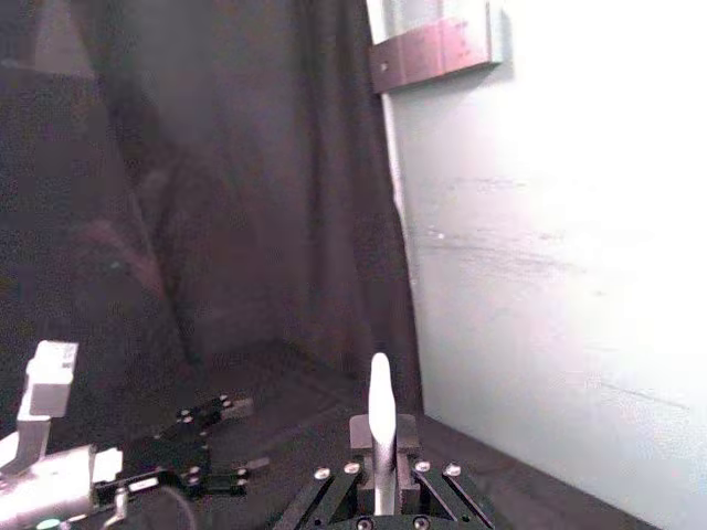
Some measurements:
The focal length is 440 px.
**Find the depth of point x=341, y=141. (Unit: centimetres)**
The depth is 88.0cm.

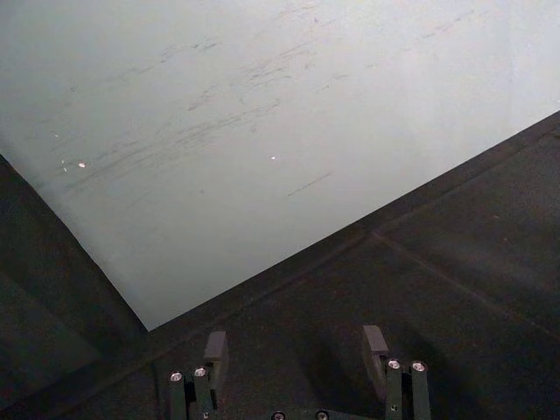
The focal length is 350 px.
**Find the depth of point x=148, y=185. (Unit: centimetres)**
The depth is 64.7cm.

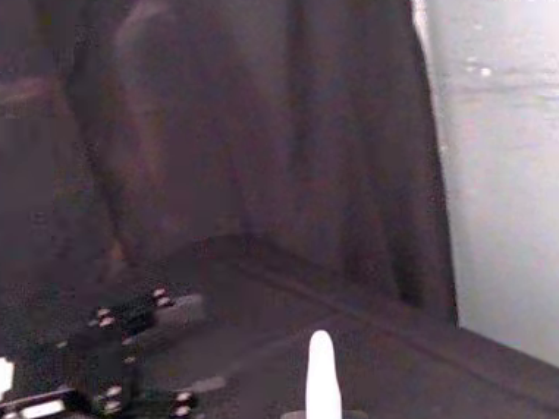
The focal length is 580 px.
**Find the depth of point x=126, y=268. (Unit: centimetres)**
The depth is 84.1cm.

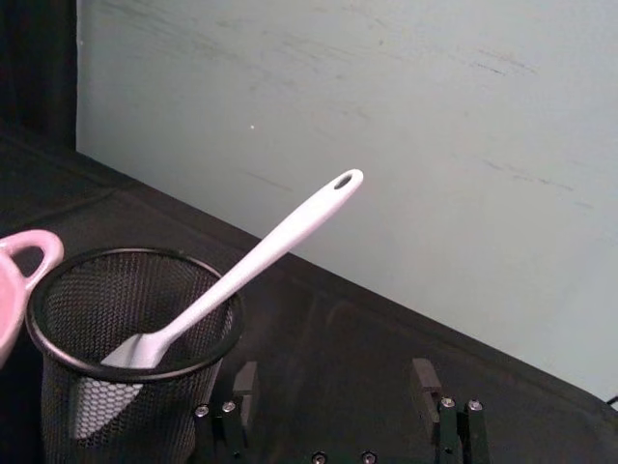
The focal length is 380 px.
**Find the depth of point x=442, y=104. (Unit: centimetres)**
The depth is 61.4cm.

